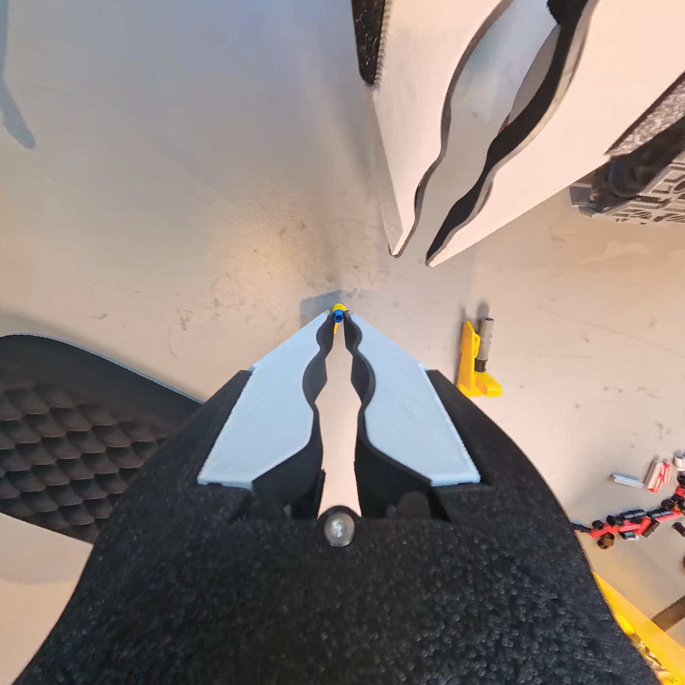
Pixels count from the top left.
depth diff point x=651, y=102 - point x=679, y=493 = -15.2 cm
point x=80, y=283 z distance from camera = 15.1 cm
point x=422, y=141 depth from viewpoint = 8.0 cm
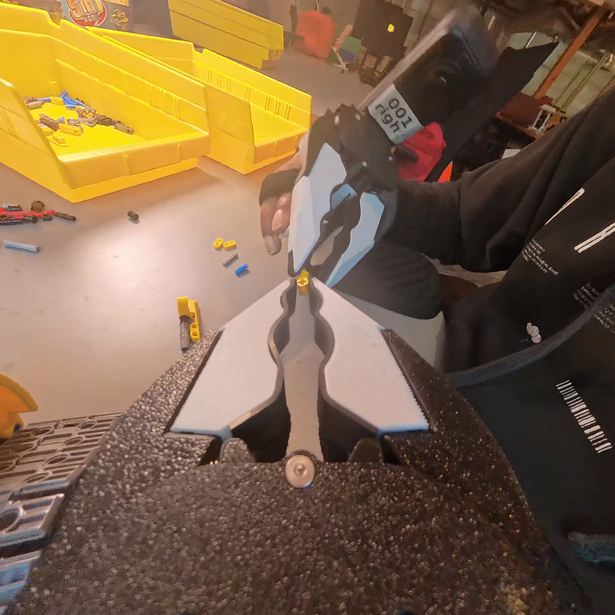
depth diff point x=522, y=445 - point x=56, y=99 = -22.5 cm
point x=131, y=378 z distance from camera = 17.9 cm
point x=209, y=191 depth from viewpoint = 36.4 cm
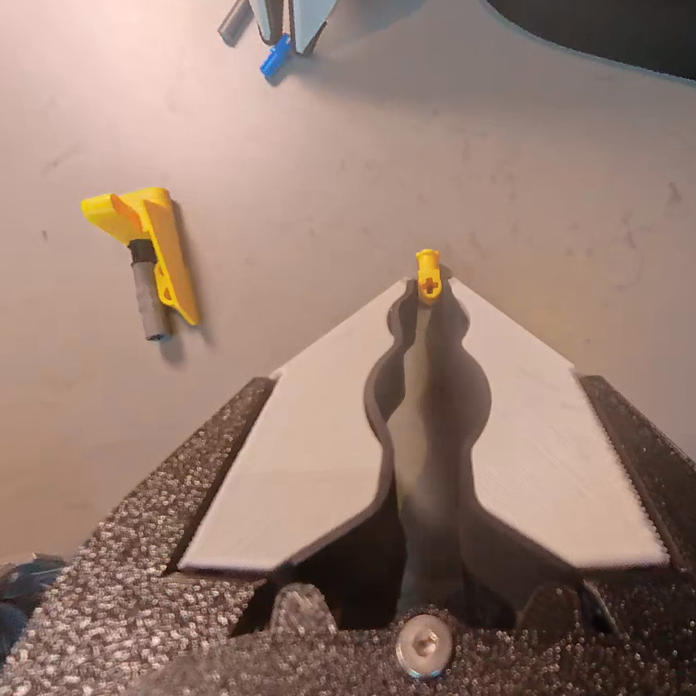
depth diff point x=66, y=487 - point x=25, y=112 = -2.8 cm
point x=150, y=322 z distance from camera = 16.0 cm
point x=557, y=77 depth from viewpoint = 15.7 cm
